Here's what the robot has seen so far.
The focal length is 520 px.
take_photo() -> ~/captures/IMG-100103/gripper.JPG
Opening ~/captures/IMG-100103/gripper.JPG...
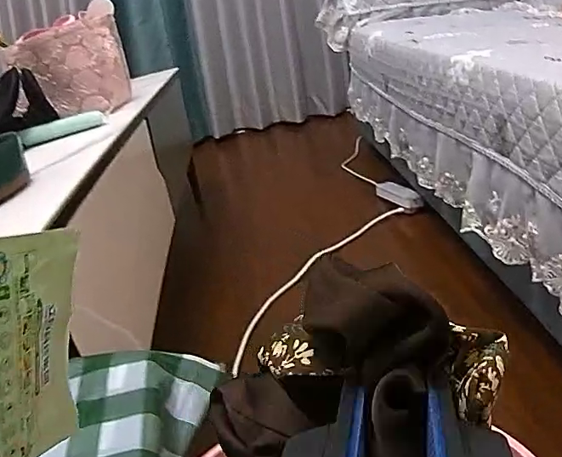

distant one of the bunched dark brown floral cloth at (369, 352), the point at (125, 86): point at (125, 86)
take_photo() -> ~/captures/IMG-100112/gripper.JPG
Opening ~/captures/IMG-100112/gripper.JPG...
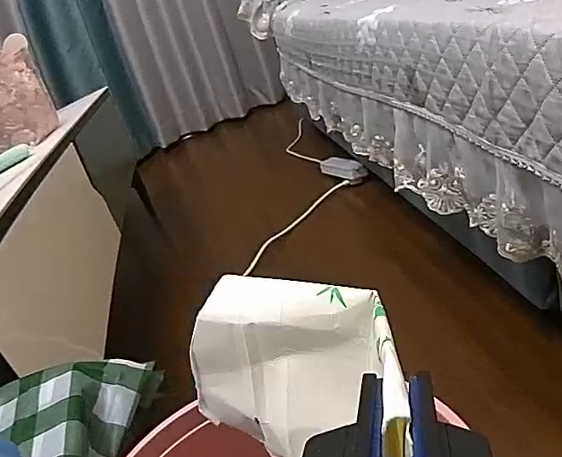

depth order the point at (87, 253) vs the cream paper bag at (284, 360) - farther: point at (87, 253)
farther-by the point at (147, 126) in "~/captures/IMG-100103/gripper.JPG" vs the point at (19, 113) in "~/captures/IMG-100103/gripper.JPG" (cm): 14.8
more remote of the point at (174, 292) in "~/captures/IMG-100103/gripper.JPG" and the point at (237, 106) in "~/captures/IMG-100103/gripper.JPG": point at (237, 106) in "~/captures/IMG-100103/gripper.JPG"
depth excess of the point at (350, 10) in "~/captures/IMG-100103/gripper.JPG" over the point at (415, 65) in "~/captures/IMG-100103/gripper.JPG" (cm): 56.7
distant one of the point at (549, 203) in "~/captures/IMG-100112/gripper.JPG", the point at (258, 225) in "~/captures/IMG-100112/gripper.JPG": point at (258, 225) in "~/captures/IMG-100112/gripper.JPG"
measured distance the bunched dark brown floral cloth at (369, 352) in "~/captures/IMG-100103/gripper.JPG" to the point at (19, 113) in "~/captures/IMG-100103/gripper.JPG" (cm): 80.4
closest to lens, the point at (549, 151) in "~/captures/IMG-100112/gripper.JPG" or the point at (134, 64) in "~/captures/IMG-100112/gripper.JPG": point at (549, 151) in "~/captures/IMG-100112/gripper.JPG"
